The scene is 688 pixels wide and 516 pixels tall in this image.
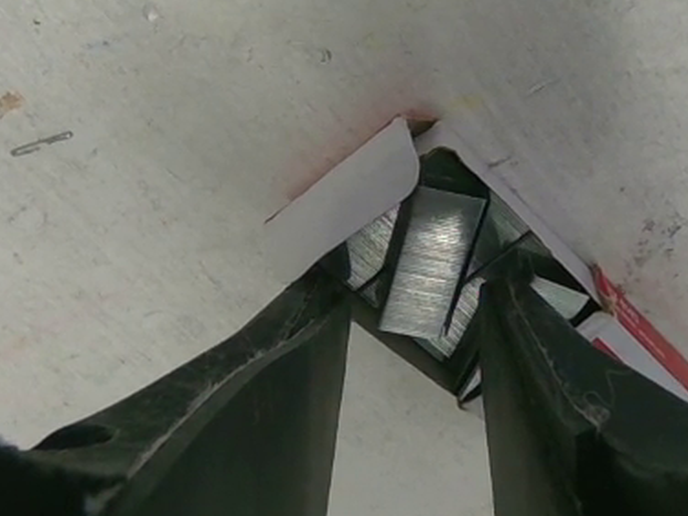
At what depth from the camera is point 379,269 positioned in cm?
15.4

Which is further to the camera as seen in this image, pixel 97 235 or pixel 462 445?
pixel 462 445

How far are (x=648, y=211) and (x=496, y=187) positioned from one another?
31mm

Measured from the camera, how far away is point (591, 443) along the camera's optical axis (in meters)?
0.068

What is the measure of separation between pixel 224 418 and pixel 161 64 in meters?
0.081

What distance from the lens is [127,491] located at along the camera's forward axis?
4.7 centimetres

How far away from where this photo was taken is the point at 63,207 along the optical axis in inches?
6.33

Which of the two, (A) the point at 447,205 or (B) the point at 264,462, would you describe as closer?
(B) the point at 264,462

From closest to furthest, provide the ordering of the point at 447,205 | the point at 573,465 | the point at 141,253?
the point at 573,465 < the point at 447,205 < the point at 141,253

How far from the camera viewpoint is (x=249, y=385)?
0.090 meters

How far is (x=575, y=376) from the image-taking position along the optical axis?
3.54 inches

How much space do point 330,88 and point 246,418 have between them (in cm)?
7.6

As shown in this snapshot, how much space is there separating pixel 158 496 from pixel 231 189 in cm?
10.9

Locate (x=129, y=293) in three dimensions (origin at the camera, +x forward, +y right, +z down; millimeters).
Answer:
(172, -44, 7)

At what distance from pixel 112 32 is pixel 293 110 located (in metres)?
0.034

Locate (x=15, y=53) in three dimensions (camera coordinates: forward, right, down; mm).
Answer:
(143, -57, -36)

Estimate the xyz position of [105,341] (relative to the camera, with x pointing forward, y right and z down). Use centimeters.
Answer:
(18.0, -5.1, 1.8)

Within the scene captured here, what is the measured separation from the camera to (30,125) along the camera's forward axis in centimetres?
15.1

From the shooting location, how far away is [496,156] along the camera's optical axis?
0.148 m

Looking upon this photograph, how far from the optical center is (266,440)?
0.083 meters

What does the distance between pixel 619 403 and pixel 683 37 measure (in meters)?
0.079

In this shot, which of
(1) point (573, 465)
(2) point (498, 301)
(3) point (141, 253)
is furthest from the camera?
(3) point (141, 253)
